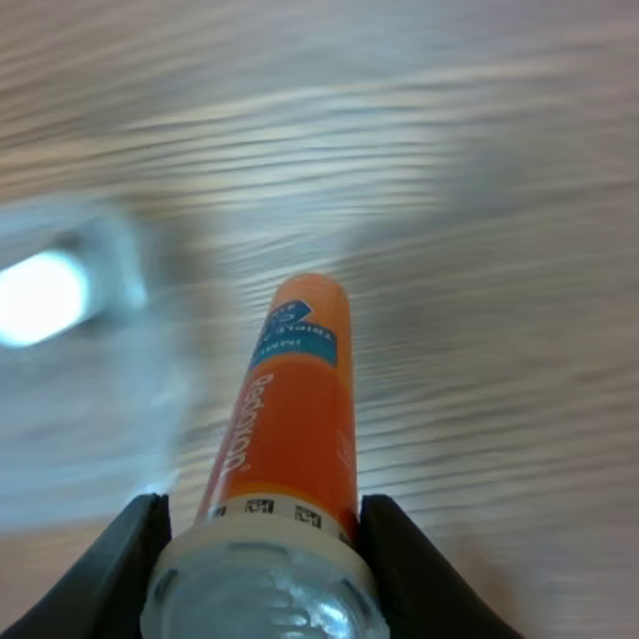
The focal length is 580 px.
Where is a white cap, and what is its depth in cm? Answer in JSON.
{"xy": [258, 579], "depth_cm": 7.2}
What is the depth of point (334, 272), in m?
0.314
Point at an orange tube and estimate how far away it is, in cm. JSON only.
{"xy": [283, 473], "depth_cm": 8.7}
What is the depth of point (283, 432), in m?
0.099
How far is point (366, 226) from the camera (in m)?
0.306
